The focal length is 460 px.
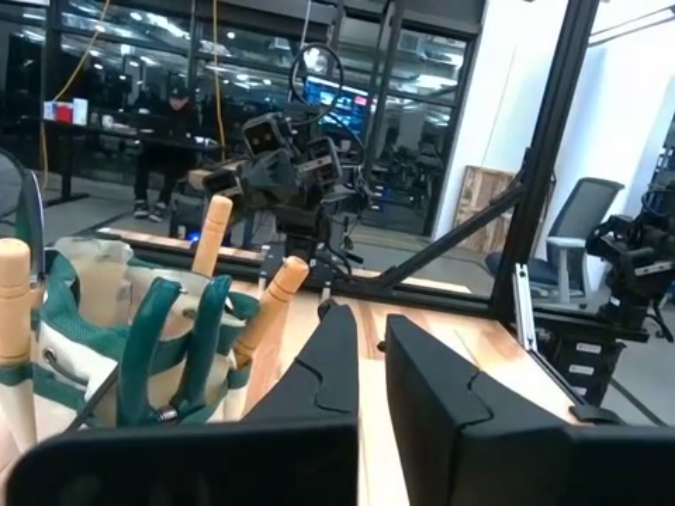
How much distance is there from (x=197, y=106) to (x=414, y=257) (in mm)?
4129

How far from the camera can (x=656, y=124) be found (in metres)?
3.487

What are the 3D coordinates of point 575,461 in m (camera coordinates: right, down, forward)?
(0.018, 0.016, 0.034)

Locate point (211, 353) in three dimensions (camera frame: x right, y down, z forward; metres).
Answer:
(-0.073, 0.059, 0.265)

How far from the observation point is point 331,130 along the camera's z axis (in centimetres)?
72.7

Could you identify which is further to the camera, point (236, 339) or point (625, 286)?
point (625, 286)

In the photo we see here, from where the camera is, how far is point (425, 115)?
4.811 metres

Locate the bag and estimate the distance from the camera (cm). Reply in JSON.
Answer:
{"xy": [73, 373], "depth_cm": 24.5}

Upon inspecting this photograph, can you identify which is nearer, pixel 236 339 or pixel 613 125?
pixel 236 339

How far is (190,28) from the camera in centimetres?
434.3

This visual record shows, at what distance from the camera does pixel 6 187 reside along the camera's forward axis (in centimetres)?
327.3

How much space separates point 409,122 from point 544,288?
2.782m

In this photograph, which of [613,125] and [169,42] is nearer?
[613,125]

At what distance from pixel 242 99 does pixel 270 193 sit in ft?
13.620

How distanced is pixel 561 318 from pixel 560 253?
6.082 ft

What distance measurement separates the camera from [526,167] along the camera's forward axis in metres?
0.745

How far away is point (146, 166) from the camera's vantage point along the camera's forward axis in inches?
166.20

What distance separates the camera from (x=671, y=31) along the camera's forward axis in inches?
133.97
